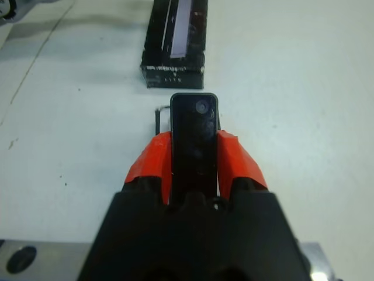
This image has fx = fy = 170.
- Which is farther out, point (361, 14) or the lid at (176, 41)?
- Point (361, 14)
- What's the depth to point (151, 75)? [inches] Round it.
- About 6 in
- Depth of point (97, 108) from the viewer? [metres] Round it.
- About 0.16 m
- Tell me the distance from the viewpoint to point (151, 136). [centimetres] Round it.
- About 15 cm
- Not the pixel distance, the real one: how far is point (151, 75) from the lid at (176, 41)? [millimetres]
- About 36 mm
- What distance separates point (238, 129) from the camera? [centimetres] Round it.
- About 15 cm
